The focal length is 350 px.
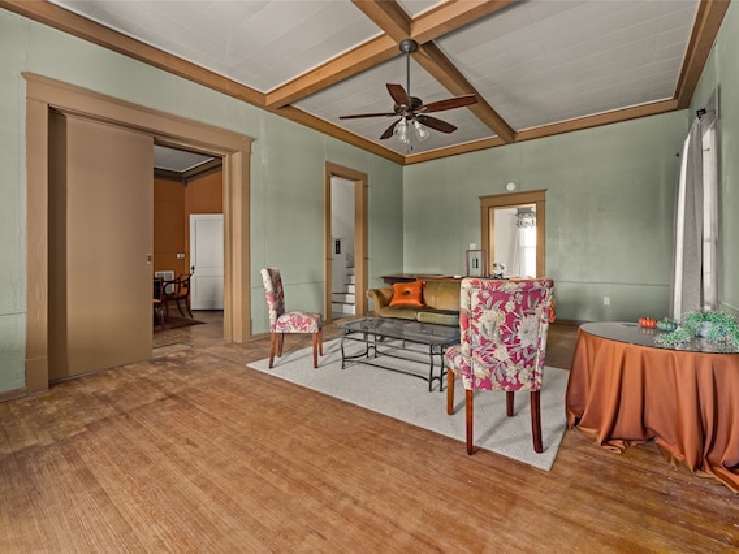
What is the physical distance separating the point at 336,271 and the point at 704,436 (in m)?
6.93

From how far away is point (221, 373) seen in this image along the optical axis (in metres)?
3.35

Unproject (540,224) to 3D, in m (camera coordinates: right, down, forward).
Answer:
(2.94, -0.91, 6.07)

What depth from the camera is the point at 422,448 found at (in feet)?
6.73

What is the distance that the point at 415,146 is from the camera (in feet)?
22.6

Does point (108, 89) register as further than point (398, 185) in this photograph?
No

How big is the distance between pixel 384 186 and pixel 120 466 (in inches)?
244

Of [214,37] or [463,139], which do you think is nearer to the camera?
[214,37]

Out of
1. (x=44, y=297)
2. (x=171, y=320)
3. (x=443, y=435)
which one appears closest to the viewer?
(x=443, y=435)

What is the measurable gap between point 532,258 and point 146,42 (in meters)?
9.16

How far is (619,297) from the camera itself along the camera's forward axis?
541 cm

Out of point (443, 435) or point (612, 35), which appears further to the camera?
point (612, 35)

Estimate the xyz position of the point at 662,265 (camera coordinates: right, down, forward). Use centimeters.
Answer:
(423, -16, 512)

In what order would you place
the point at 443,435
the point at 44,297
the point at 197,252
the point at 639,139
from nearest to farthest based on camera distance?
the point at 443,435 → the point at 44,297 → the point at 639,139 → the point at 197,252

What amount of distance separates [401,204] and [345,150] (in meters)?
2.00

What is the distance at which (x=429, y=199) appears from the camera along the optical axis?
7.34 meters

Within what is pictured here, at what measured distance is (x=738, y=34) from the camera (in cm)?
261

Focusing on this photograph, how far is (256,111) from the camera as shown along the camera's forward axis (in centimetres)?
464

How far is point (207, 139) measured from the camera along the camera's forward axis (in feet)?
13.4

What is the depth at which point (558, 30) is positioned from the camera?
333cm

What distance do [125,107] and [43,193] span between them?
1147 millimetres

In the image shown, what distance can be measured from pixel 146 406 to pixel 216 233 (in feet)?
18.2

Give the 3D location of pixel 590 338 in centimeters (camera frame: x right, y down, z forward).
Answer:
(141, 39, 226)
